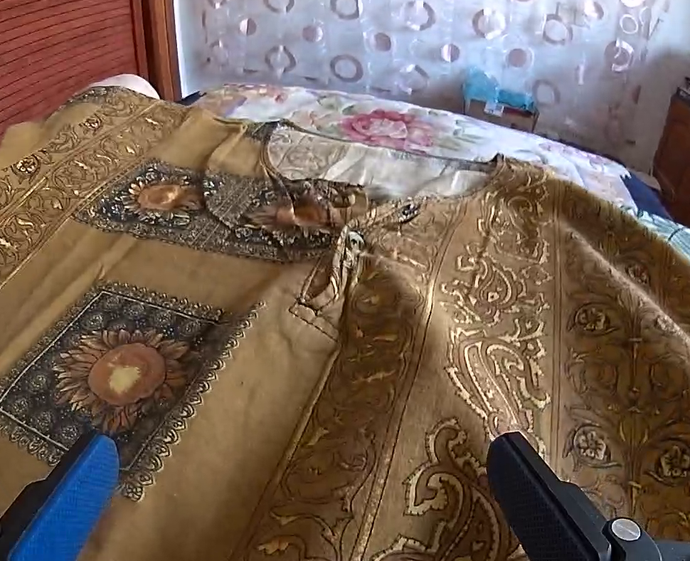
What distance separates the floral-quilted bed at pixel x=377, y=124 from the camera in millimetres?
approximately 1175 mm
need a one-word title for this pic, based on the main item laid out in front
Tunic
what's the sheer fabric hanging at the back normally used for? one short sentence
It covers a window to give privacy and soften the light.
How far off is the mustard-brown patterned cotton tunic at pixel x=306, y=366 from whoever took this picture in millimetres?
approximately 172 mm
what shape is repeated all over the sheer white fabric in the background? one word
circles
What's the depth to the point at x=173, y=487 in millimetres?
approximately 124 mm
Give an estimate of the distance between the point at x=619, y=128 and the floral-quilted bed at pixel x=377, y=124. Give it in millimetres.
approximately 1322 mm
